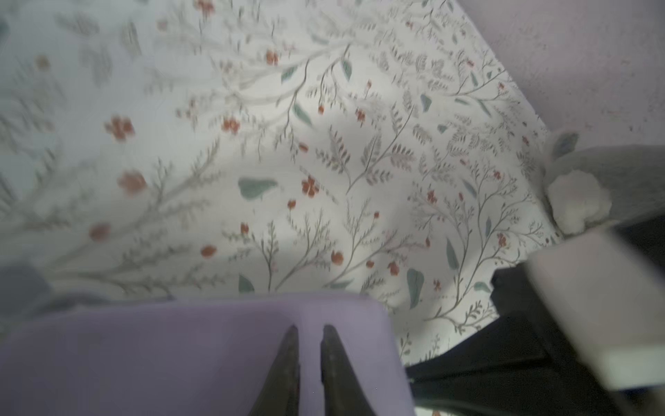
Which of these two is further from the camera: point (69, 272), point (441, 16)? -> point (441, 16)
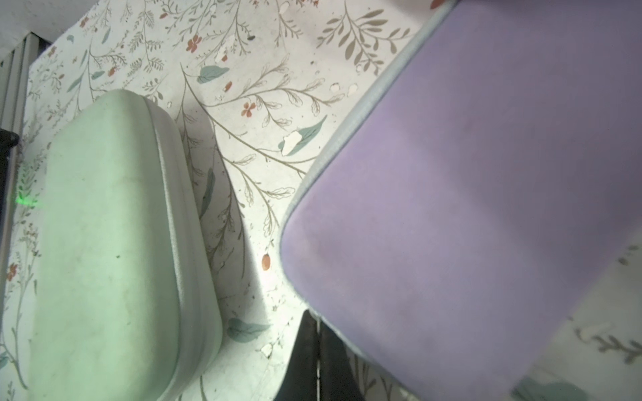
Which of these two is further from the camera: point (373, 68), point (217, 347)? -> point (373, 68)
